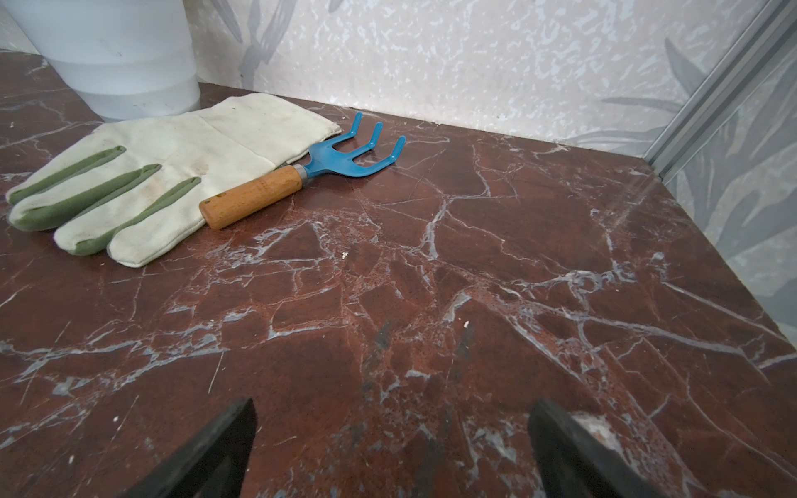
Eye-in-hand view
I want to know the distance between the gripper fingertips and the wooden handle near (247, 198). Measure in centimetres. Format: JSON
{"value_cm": 19.2}
